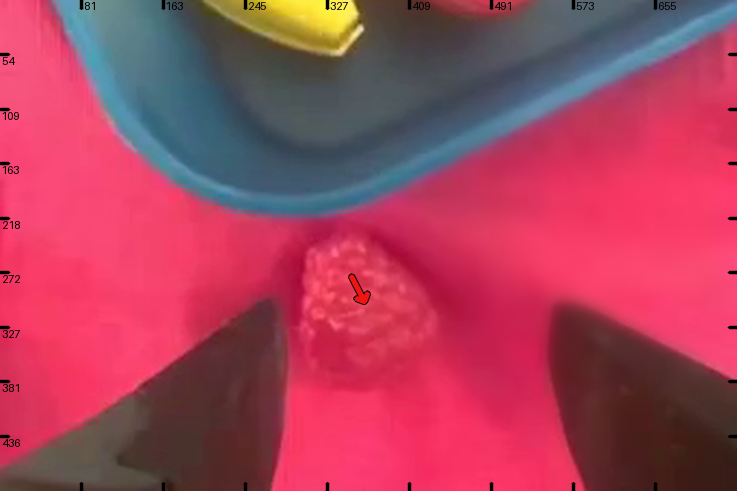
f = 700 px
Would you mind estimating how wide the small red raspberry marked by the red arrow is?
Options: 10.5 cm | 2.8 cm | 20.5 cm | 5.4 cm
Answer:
2.8 cm
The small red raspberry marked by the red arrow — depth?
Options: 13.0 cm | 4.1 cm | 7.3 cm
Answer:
13.0 cm
